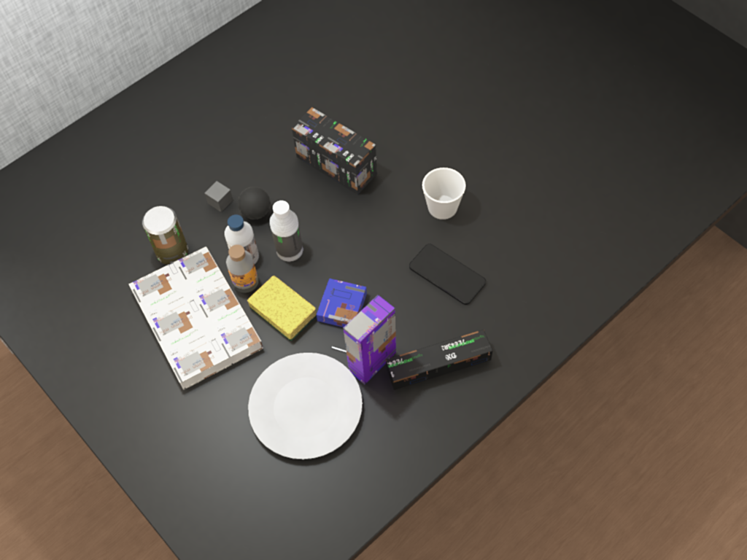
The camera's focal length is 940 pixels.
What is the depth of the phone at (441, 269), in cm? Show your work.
Physical size ≈ 14.4 cm
Edges: (418, 254), (477, 293)
Size in pixels = √((477 − 418)² + (293 − 254)²) = 71 px
Depth = focal length × physical size ÷ size in pixels = 940 × 14.4 ÷ 71 = 190.6 cm
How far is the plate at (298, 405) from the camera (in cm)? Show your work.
Physical size ≈ 20.6 cm
Edges: (249, 405), (361, 405)
Size in pixels = 361 − 249 = 112 px
Depth = focal length × physical size ÷ size in pixels = 940 × 20.6 ÷ 112 = 172.9 cm
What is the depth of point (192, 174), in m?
2.015
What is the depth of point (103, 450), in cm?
171.0
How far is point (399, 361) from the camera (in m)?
1.734
